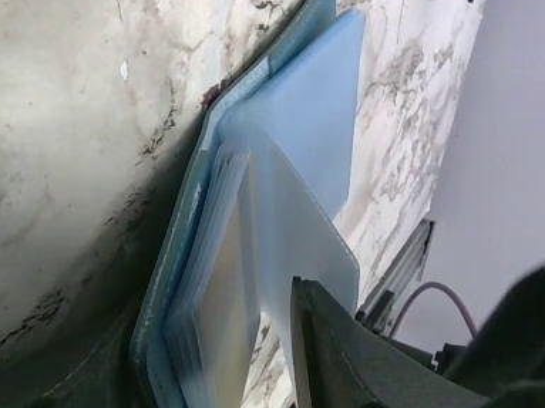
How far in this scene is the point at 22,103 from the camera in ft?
0.31

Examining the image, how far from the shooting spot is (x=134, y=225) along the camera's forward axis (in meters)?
0.14

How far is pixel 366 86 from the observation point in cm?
29.0

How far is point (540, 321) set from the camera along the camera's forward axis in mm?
185

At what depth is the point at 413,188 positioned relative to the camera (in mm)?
557

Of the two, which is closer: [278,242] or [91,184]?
[91,184]

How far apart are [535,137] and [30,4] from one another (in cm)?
69.5

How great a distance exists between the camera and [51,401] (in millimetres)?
72

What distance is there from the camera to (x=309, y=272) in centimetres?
16.6

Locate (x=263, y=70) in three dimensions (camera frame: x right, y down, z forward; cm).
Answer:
(-0.3, -4.0, 16.8)

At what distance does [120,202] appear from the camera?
12.8cm

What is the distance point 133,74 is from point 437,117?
48.0 centimetres

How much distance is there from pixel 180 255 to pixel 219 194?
0.02m

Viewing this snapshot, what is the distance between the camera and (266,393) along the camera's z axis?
28.9 cm

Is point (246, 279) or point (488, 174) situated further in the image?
point (488, 174)

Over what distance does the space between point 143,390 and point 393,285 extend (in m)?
0.55

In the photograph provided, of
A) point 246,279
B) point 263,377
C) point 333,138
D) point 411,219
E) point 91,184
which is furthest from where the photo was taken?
point 411,219

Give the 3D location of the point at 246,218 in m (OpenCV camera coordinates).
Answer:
(-0.007, 0.004, 0.155)

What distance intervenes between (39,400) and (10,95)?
0.166 feet

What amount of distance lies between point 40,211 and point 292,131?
0.09 m

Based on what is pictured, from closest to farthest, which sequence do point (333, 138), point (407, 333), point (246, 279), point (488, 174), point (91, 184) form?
1. point (91, 184)
2. point (246, 279)
3. point (333, 138)
4. point (488, 174)
5. point (407, 333)

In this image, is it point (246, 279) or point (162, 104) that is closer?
point (162, 104)

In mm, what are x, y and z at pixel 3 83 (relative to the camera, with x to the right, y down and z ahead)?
(-44, -20, 90)
